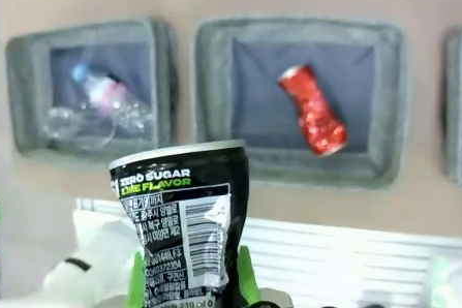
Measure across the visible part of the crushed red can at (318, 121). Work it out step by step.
Actual size ≈ 12.6 cm
Endpoints: (290, 68), (335, 151)
Size in pixels = √((335 − 290)² + (151 − 68)²) = 94 px
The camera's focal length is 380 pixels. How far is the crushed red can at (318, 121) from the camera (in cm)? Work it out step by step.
Depth = focal length × actual size ÷ size in pixels = 380 × 12.6 ÷ 94 = 50.9 cm
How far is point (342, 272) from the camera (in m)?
0.725
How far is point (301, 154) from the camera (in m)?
0.546
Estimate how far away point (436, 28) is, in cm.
42.3
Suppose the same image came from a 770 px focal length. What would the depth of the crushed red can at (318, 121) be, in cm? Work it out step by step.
Depth = focal length × actual size ÷ size in pixels = 770 × 12.6 ÷ 94 = 103.2 cm
